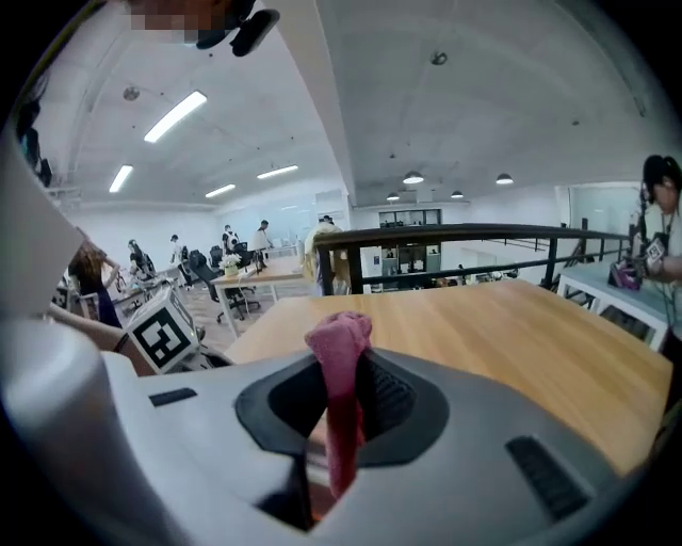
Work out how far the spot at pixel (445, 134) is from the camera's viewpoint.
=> 9.1 ft
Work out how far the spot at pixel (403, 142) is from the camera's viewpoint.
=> 10.8 ft
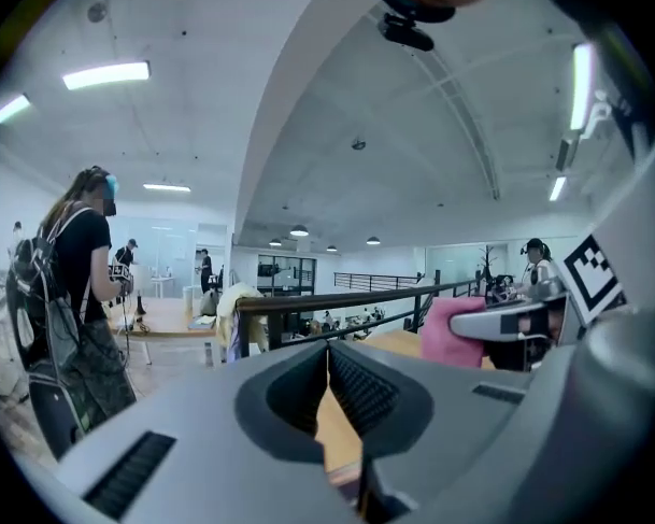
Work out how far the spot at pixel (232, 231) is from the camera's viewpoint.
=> 15.2 ft
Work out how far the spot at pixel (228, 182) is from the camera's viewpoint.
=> 12.7 ft
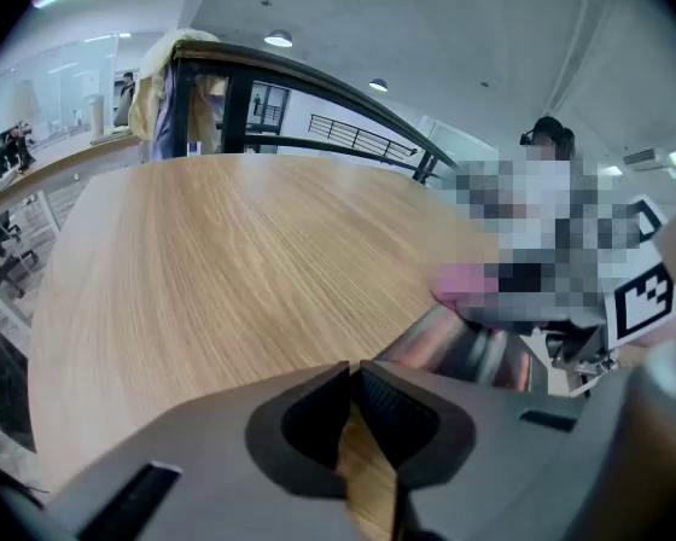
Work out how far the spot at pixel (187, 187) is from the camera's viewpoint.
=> 0.7 ft
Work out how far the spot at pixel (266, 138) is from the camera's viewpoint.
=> 1.6 ft
